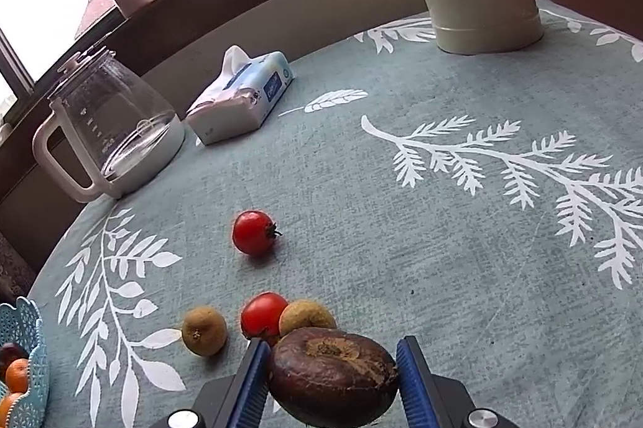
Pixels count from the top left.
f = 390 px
- need width of the brown fruit at (331, 379)
(in m)
= 0.038
- Can you tell how far the blue basket is from the camera? (in m)
= 0.292
- Which is closer to where the photo was taken from, the brown fruit at (331, 379) or the red cherry tomato at (255, 233)?
= brown fruit
- Edge to edge, how wide is the red cherry tomato at (255, 233)? (in m)
= 0.030
- If you stretched a string from the blue basket at (20, 323) straight to the red cherry tomato at (255, 233), how long would it be? (in m)
= 0.289
